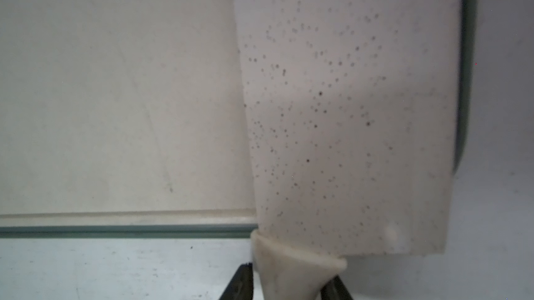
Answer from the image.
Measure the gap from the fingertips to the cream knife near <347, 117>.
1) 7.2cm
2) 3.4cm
1
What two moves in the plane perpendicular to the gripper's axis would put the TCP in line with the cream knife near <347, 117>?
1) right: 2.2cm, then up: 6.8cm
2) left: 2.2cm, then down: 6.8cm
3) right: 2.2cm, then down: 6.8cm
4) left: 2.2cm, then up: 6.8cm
1
